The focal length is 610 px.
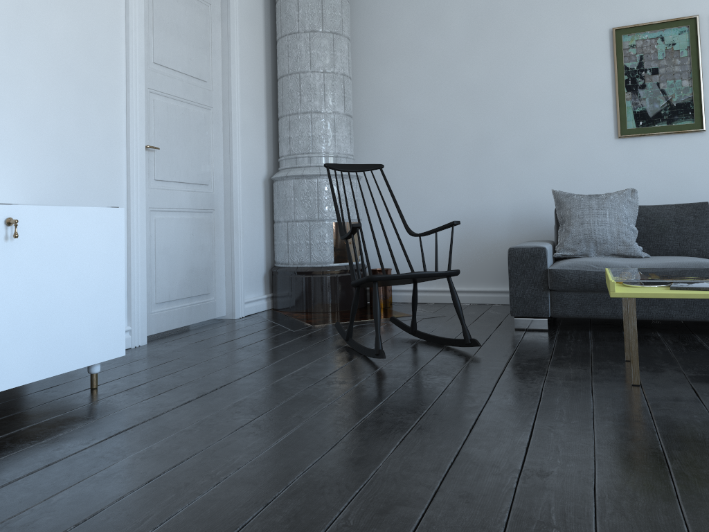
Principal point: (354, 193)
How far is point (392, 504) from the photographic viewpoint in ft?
4.48

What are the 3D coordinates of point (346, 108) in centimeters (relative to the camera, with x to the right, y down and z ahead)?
(-6, -67, 480)

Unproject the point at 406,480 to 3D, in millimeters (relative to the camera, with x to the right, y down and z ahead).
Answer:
(126, 703, 1493)

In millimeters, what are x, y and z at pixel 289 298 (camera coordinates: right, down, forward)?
(-485, 785, 4564)

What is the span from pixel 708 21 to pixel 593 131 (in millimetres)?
1061

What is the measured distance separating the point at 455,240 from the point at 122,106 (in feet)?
8.82

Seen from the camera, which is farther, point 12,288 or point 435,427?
point 12,288

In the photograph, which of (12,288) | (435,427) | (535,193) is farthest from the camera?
(535,193)

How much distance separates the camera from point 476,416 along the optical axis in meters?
1.97

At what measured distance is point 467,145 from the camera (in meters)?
4.83

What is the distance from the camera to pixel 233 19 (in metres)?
4.45

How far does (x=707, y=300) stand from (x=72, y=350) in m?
3.04

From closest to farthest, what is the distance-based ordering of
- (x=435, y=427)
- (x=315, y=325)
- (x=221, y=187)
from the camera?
1. (x=435, y=427)
2. (x=315, y=325)
3. (x=221, y=187)

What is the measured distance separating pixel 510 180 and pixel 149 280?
273 centimetres

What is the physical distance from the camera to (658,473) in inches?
58.7

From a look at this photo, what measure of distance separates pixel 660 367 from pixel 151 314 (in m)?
2.69

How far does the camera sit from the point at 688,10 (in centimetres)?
431

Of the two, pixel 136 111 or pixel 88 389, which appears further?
pixel 136 111

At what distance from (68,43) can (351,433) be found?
93.0 inches

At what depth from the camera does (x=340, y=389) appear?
2.35 metres

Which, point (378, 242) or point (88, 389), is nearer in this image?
point (88, 389)

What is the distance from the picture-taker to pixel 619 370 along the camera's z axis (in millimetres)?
2526

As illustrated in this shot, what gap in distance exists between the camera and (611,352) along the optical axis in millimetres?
2857
